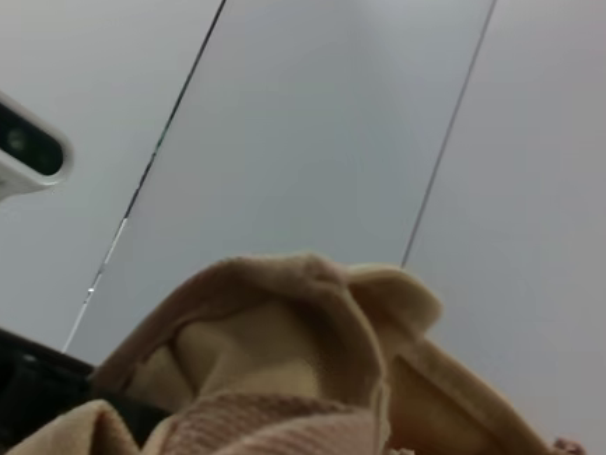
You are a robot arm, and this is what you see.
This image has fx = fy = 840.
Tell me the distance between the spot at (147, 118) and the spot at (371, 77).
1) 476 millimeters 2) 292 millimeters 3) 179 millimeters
2
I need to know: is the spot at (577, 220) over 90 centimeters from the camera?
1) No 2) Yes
1
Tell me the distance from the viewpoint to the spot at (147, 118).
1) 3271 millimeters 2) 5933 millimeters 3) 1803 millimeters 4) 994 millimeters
4
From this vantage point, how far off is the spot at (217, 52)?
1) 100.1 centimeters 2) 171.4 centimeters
1
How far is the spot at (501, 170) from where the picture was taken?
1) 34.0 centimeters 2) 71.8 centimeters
2
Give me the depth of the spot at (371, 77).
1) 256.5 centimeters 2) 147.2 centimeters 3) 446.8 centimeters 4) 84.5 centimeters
4
